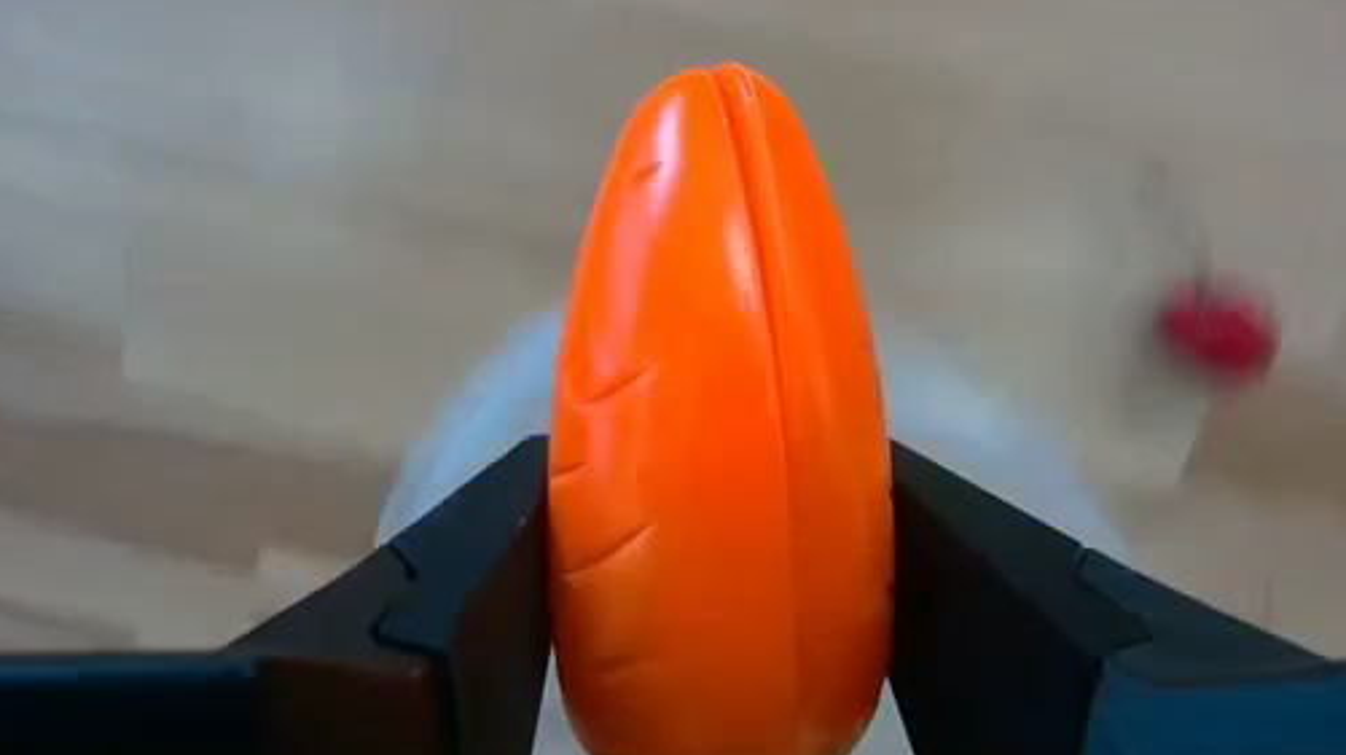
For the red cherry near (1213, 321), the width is 1.1 inches.
